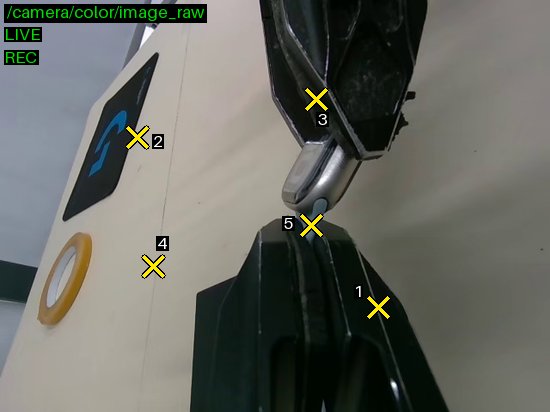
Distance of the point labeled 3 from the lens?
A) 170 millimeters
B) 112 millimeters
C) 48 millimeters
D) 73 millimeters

D

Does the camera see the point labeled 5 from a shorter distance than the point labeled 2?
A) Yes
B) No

A

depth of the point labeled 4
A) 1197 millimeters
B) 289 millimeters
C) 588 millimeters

B

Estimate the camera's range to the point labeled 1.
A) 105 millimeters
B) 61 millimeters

B

